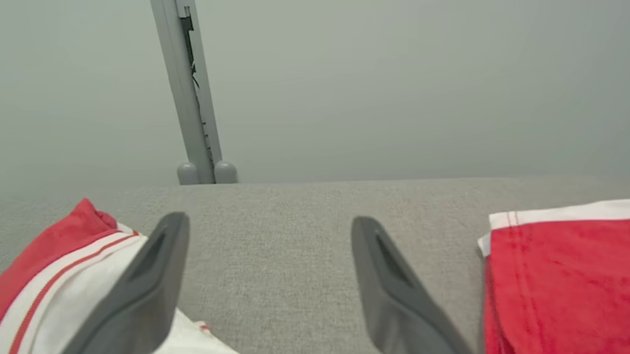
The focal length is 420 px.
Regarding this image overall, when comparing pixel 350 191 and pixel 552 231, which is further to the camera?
pixel 350 191

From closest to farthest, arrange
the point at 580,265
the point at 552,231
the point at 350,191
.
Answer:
the point at 580,265
the point at 552,231
the point at 350,191

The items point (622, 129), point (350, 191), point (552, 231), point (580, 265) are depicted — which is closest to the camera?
point (580, 265)

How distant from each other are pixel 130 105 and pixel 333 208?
1.563 ft

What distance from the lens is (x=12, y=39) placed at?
63.3 cm

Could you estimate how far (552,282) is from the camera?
228 mm

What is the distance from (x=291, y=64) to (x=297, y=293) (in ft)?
1.45

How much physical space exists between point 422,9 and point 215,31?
11.54 inches

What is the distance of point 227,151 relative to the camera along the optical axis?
2.349ft

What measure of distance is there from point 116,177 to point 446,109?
59.1cm

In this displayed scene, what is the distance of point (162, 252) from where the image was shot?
0.09 m

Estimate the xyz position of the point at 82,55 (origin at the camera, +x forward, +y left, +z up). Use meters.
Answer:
(0.643, 0.376, 0.197)

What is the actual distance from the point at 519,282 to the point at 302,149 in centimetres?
49.9

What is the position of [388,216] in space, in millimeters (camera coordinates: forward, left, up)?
(350, -60, -33)

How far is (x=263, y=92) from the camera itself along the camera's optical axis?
0.66 m

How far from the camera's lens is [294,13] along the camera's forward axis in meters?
0.60

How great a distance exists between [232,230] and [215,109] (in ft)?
1.27

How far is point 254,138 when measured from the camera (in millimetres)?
701

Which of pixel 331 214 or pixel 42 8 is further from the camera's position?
pixel 42 8

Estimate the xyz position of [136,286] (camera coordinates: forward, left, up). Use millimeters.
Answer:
(76, 34, -21)

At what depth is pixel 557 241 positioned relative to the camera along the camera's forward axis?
0.26 metres

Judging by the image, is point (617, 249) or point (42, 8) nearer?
point (617, 249)

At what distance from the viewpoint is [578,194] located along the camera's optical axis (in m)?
0.38
